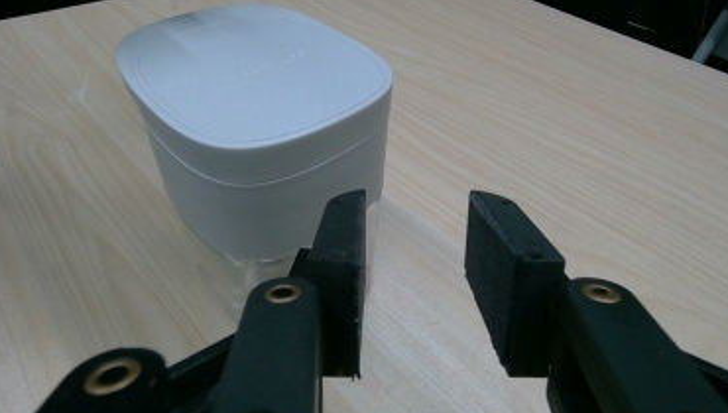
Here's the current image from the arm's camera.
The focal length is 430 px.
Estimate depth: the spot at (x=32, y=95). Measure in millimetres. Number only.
314
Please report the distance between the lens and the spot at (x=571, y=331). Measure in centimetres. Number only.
6.6
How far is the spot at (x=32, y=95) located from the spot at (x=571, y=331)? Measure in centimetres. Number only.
38.1
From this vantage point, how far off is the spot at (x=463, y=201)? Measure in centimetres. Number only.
26.2
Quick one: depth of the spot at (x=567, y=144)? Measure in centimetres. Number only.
31.0
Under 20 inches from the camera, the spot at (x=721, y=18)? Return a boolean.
False
